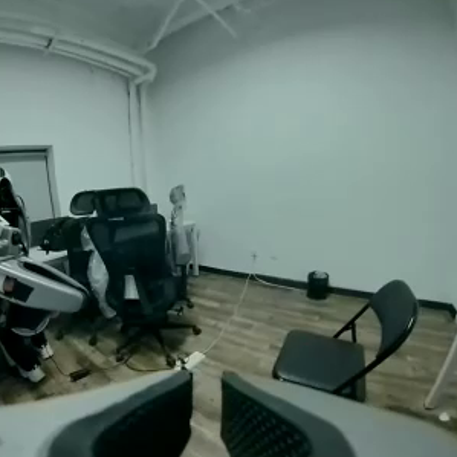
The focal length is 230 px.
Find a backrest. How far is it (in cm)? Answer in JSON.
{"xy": [393, 304], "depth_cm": 72.5}
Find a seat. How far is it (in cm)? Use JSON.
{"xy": [132, 249], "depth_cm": 128.8}
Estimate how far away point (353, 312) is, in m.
1.940
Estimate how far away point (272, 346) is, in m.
1.644
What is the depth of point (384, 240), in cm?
189.2
